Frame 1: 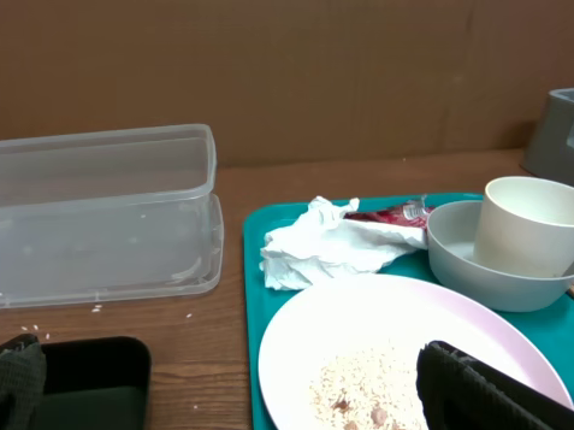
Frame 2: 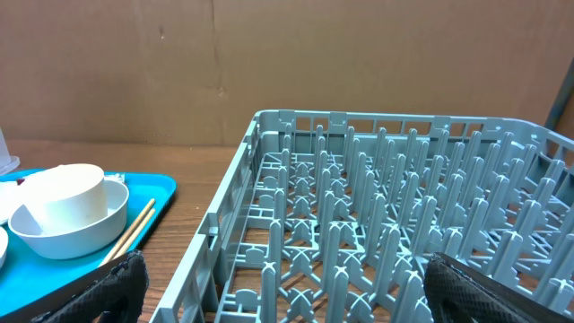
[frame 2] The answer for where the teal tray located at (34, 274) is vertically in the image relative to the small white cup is down.
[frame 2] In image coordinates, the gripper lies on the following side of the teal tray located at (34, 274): right.
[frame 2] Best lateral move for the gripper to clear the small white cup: right.
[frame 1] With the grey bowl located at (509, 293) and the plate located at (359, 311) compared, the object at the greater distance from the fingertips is the grey bowl.
